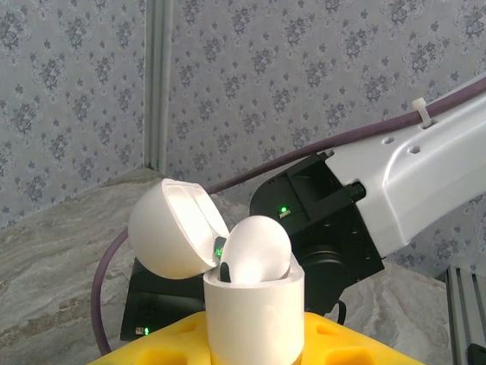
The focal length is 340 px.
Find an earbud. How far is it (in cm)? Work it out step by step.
Location: (257, 251)
Edge pixels: (222, 250), (290, 250)
Apparent size = 290 - 222 = 68 px
Actual size: about 1.4 cm
Distance = focal length * actual size / apparent size = 340 * 1.4 / 68 = 7.0 cm
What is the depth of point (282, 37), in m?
0.653
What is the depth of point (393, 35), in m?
0.576
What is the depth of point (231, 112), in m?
0.759
